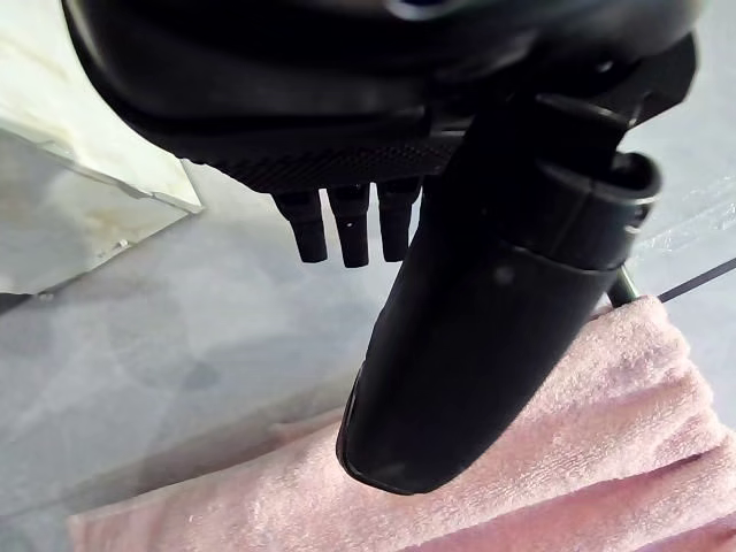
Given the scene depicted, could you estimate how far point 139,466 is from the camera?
0.284 metres

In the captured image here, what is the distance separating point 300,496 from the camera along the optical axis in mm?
183

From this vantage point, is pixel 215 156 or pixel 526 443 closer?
pixel 215 156

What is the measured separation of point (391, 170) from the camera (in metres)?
0.073

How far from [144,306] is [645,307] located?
1.116ft

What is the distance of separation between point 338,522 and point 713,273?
310 mm

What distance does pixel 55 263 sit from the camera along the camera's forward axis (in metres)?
0.255

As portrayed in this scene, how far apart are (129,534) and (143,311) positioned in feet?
0.517

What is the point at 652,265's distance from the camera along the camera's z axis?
0.867ft

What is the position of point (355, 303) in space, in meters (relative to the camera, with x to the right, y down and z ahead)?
(-0.021, 0.010, 0.264)

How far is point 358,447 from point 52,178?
219 millimetres

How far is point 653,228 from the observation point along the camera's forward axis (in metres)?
0.266

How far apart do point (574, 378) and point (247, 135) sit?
0.166 meters

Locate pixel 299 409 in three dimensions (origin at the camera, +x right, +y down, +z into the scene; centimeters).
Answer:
(-6.6, 9.3, 26.9)

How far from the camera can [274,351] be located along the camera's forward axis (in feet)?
0.891

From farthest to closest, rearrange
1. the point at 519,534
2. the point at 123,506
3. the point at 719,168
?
the point at 719,168, the point at 123,506, the point at 519,534

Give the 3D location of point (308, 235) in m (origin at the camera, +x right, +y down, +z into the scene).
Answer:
(-0.031, -0.023, 0.143)

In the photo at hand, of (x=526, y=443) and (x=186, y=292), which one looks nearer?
(x=526, y=443)

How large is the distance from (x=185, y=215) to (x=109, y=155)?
0.262 feet

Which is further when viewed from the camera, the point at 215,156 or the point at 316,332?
the point at 316,332

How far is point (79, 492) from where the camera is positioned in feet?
0.952

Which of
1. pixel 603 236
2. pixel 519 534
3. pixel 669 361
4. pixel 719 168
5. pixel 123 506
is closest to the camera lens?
pixel 603 236

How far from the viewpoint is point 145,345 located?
0.284 metres
